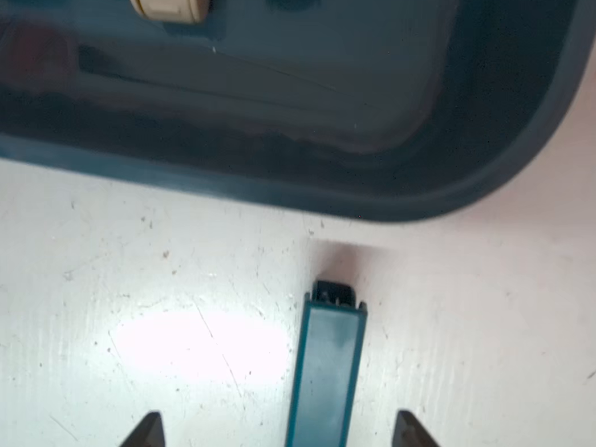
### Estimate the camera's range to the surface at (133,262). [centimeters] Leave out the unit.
19.5

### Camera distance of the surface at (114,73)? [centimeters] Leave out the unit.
18.0

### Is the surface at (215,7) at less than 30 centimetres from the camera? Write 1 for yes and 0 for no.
1

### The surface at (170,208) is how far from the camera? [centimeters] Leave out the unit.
19.0

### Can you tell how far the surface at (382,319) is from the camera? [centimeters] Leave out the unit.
19.4

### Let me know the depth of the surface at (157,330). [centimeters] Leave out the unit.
20.0

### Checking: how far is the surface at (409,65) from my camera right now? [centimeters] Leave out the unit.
17.6

